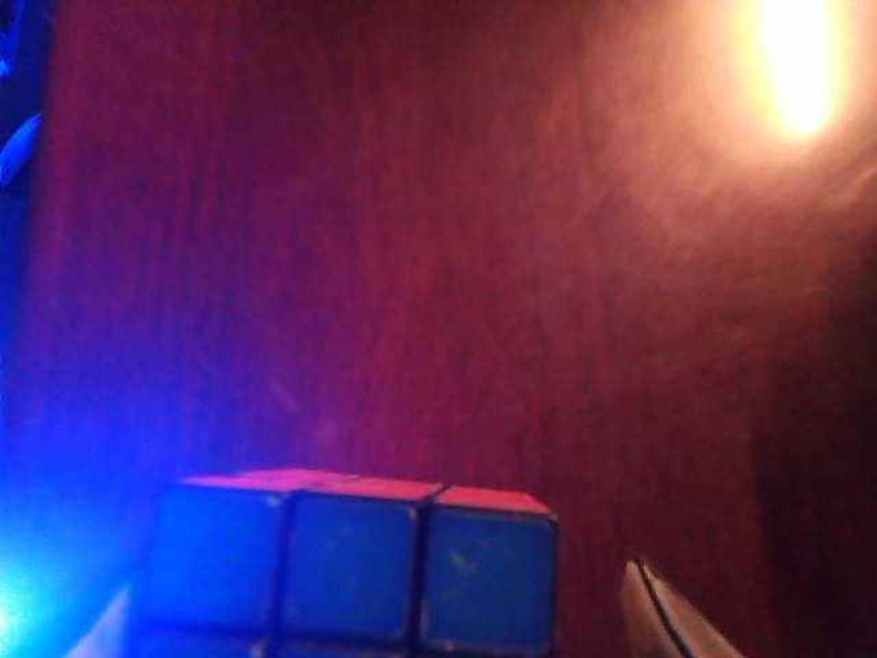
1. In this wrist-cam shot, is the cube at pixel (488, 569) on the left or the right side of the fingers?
Going by the photo, right.
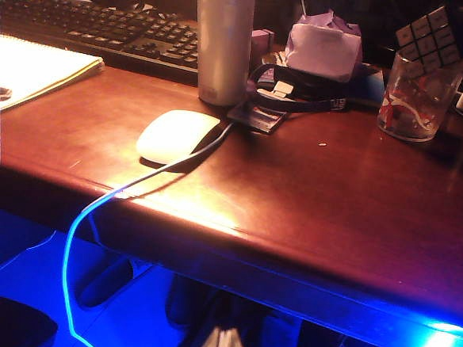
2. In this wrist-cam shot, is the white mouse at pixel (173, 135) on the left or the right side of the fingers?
Going by the photo, left.
